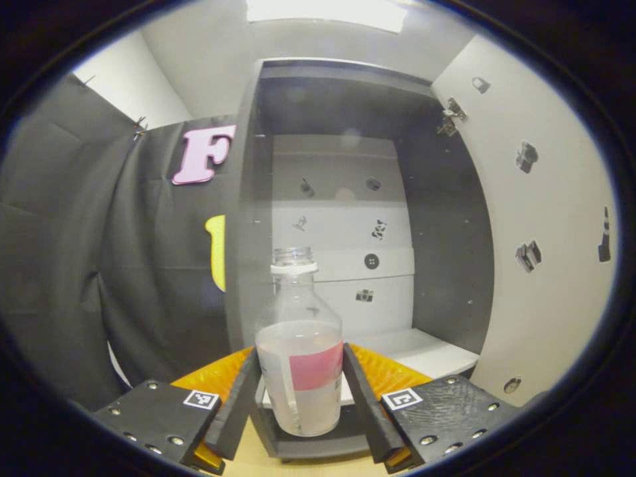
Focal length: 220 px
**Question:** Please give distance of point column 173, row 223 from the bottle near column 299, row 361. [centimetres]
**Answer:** About 75.4 centimeters apart.

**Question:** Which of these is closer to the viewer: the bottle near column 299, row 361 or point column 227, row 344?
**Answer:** I'd say the bottle near column 299, row 361.

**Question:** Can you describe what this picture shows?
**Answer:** A robotic gripper holds a clear bottle with a pink and white label in front of an open, dark grey cabinet, with black cloth and colourful letters to the left.

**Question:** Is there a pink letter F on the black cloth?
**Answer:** Yes, a pink letter F is on the black cloth.

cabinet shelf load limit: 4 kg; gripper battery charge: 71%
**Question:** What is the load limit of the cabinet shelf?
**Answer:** 4 kg

